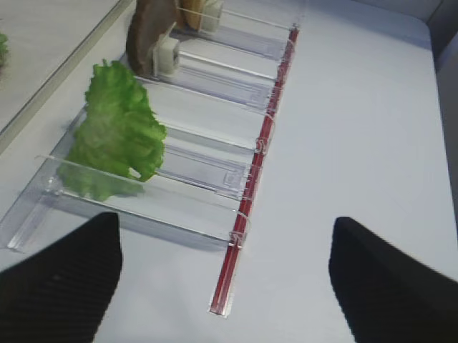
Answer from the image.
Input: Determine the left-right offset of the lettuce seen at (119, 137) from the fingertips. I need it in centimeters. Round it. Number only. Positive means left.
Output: 9
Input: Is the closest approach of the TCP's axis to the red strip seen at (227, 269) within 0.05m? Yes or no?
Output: No
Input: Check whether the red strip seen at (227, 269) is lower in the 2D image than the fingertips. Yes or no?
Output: Yes
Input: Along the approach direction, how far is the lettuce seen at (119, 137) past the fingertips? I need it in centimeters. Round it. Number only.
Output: 16
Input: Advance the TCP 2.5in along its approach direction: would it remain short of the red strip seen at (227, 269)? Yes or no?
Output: Yes
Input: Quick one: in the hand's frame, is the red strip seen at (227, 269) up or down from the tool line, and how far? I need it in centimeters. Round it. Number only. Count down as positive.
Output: 12
